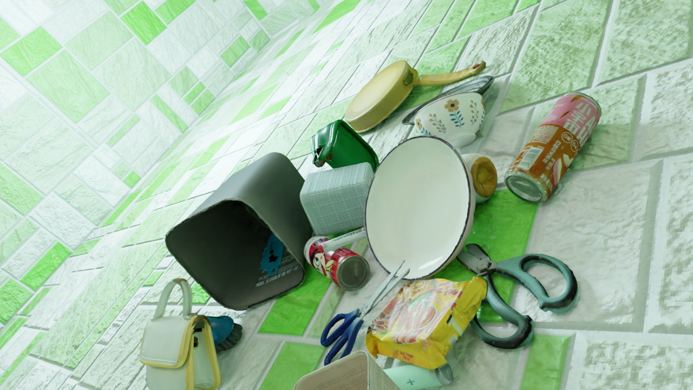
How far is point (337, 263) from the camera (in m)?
0.730
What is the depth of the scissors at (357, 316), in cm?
63.9
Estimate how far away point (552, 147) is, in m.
0.590
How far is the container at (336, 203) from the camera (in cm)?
82.5
